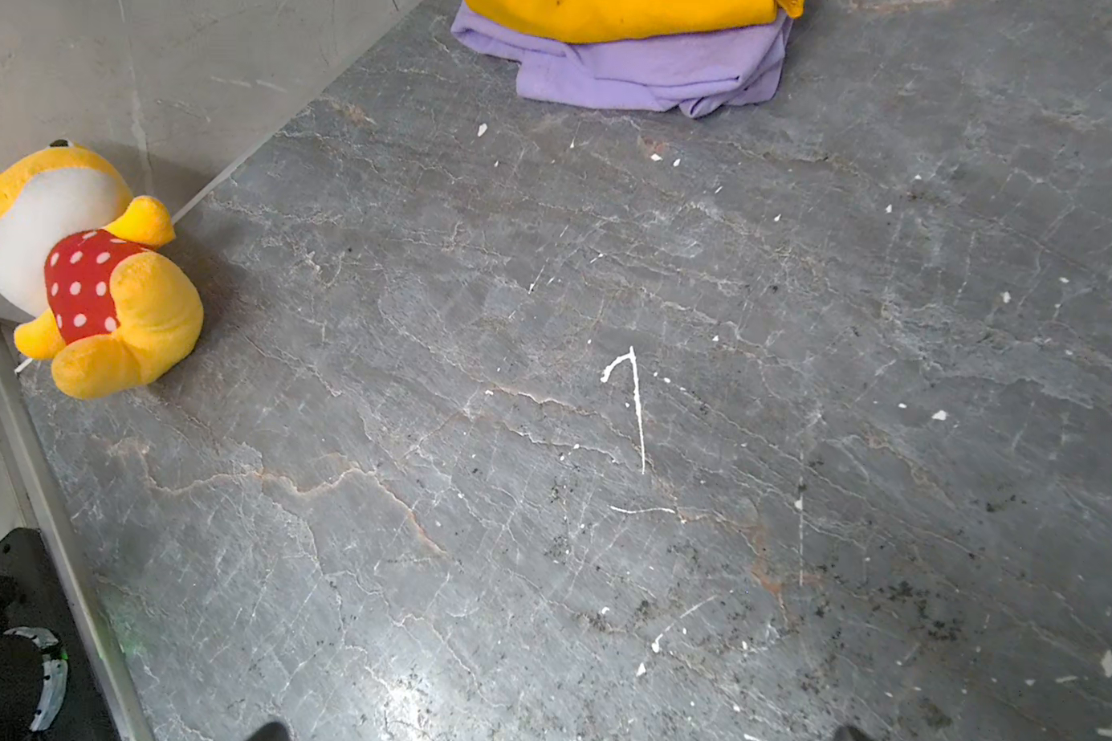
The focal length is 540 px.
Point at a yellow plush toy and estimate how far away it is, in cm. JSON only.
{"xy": [63, 237], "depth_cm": 35.0}
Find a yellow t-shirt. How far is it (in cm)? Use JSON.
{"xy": [572, 0], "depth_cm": 32.1}
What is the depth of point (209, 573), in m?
0.32
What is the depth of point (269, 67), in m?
0.47
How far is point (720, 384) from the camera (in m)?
0.29
